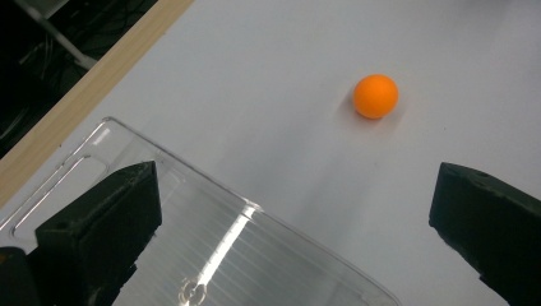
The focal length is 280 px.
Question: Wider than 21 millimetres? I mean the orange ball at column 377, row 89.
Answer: Yes.

